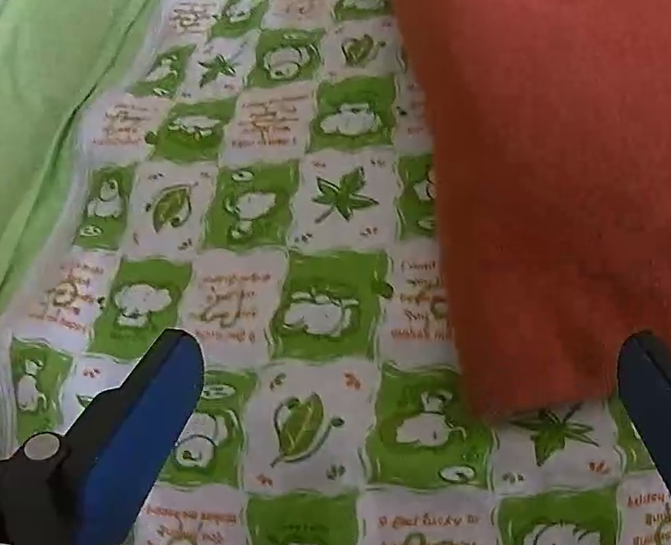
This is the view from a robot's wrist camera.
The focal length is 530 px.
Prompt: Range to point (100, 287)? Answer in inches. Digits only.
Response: 8.7

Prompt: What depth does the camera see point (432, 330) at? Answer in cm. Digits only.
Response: 18.4

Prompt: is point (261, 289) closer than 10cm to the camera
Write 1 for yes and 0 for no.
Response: 0

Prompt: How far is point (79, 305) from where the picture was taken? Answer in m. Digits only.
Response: 0.217

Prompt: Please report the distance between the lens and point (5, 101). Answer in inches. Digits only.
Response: 12.0

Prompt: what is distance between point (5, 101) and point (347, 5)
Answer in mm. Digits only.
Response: 246

